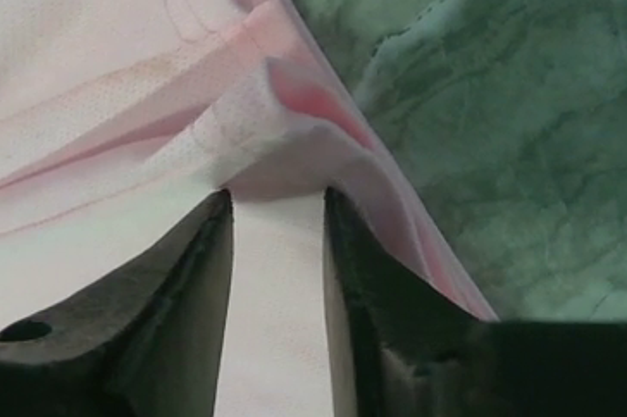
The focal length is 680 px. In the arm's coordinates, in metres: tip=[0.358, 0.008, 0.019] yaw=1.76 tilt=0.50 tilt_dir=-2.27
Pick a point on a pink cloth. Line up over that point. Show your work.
Pink cloth: pixel (19, 35)
Where the gripper would land: (286, 193)
Gap right in the picture ~ -0.065 m
Gap up in the picture ~ 0.032 m
Picture right, in the arm's axes = (cos(yaw), sin(yaw)) = (cos(1.76), sin(1.76)) = (-0.188, 0.982)
Picture up, in the arm's axes = (-sin(yaw), cos(yaw)) = (-0.982, -0.188)
Move = gap right * picture right + gap up * picture up = -0.065 * (-0.188, 0.982) + 0.032 * (-0.982, -0.188) = (-0.019, -0.070) m
Goal = tip + move = (0.358, 0.008) + (-0.019, -0.070) = (0.339, -0.062) m
Length of the move = sqrt((-0.019)**2 + (-0.070)**2) = 0.073 m
Lined up before the move (within 0.02 m)? 0.073 >= 0.02, so no
